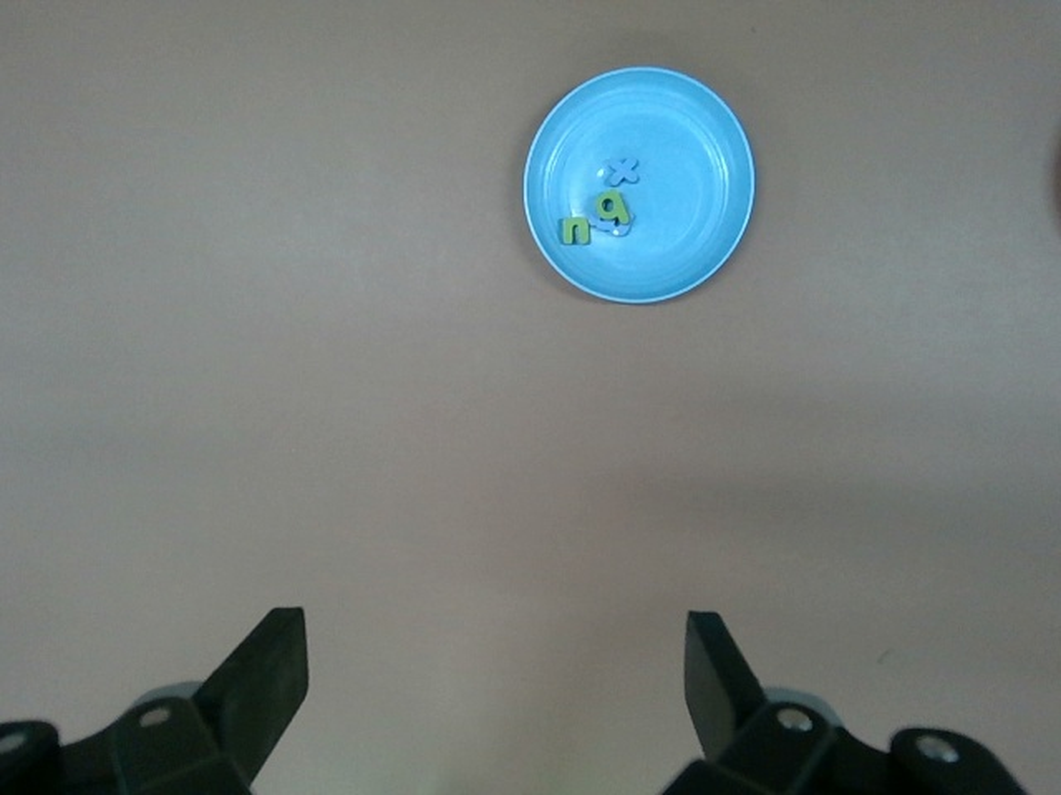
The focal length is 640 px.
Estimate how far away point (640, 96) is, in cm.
56.0
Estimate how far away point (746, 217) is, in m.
0.557
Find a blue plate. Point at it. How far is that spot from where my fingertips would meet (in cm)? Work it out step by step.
Where the fingertips would meet: at (495, 647), depth ≈ 16.4 cm
Blue plate: at (642, 144), depth ≈ 57.1 cm
Ahead = object depth − fingertip depth = 57.1 − 16.4 = 40.7 cm
Right of the fingertips ≈ 10.5 cm
Down from the fingertips ≈ -29.4 cm
Straight-line distance = √(ahead² + right² + down²) = √(40.7² + 10.5² + (-29.4)²) = 51.3 cm
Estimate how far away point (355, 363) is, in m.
0.618
